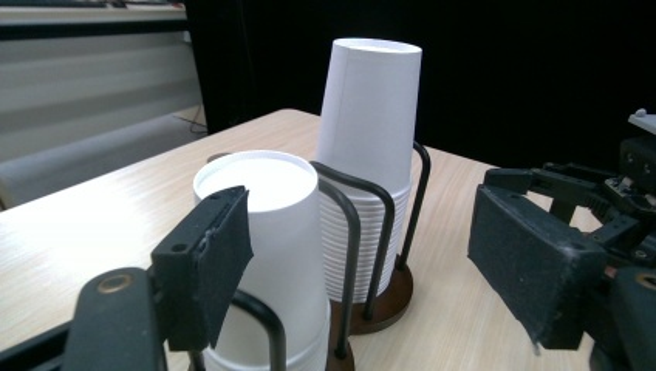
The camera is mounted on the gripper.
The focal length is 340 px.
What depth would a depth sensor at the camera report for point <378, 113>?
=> 0.193m
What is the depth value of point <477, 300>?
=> 0.290m
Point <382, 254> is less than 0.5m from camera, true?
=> yes
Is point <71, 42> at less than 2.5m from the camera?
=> yes
